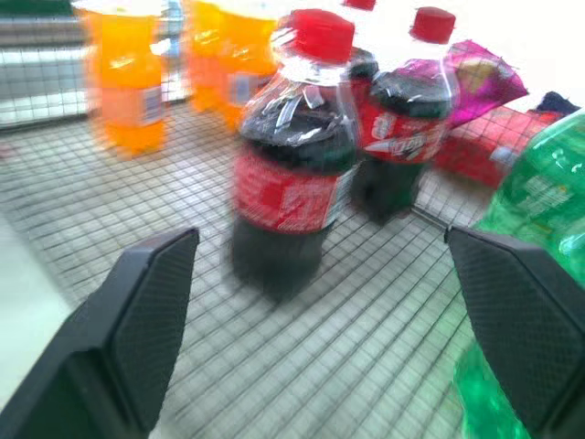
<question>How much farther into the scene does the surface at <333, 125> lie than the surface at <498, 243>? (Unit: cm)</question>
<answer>10 centimeters farther.</answer>
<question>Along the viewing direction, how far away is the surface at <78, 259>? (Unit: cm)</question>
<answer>Its depth is about 24 centimeters.</answer>
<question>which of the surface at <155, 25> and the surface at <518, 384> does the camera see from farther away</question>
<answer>The more distant is the surface at <155, 25>.</answer>
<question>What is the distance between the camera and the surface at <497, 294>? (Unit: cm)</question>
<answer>It's about 8 centimeters away.</answer>
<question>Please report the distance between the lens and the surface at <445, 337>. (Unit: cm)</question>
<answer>24 centimeters, roughly.</answer>
